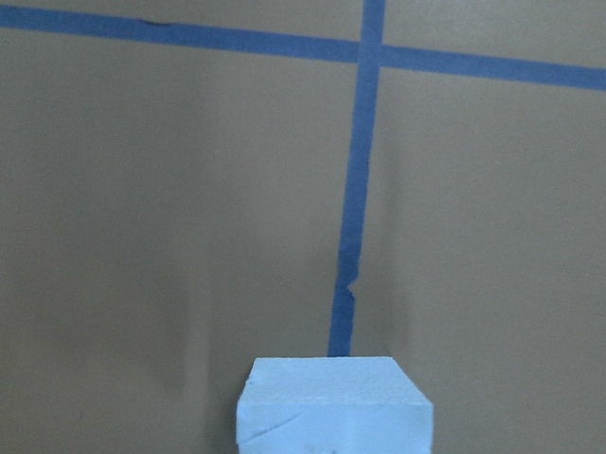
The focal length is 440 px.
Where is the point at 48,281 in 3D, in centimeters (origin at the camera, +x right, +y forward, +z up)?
(-11.3, 19.5, -2.3)

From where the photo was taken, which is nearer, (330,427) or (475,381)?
(330,427)

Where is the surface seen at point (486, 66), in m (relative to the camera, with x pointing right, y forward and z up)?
(0.084, 0.201, 0.074)

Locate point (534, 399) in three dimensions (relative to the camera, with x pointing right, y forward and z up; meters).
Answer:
(0.105, 0.198, -0.077)

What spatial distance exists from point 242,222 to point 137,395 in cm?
8.9

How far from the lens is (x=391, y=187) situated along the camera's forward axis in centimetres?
19.9

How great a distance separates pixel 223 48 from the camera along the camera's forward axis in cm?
19.9

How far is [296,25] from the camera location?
0.200 m

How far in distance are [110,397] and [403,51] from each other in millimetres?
203

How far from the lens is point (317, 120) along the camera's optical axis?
0.654 feet

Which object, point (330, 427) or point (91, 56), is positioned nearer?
point (330, 427)

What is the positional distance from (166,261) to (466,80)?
0.159 meters

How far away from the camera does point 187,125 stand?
198 millimetres

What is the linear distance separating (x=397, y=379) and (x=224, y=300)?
0.274 ft

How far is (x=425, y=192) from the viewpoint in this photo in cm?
19.9

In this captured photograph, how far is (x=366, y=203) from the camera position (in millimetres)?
199

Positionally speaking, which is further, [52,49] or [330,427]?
[52,49]

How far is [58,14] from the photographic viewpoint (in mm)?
197

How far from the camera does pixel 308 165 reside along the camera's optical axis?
7.83 inches

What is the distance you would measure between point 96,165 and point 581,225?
0.221 m
